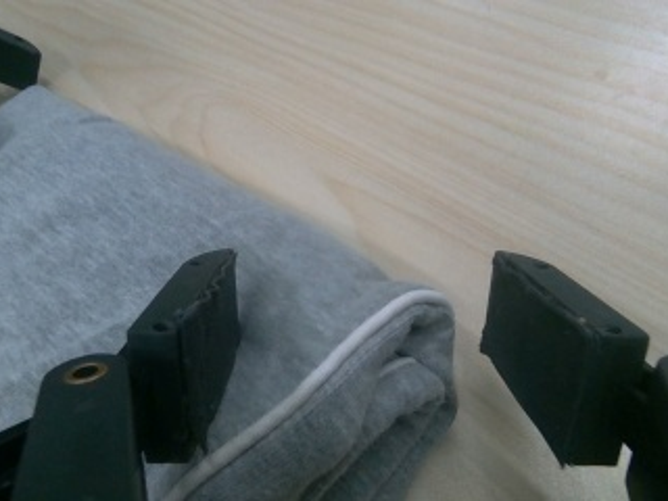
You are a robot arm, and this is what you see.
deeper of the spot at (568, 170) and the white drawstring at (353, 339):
The spot at (568, 170)
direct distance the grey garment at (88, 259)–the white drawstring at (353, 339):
8.6 cm
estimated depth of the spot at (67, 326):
10.7 cm
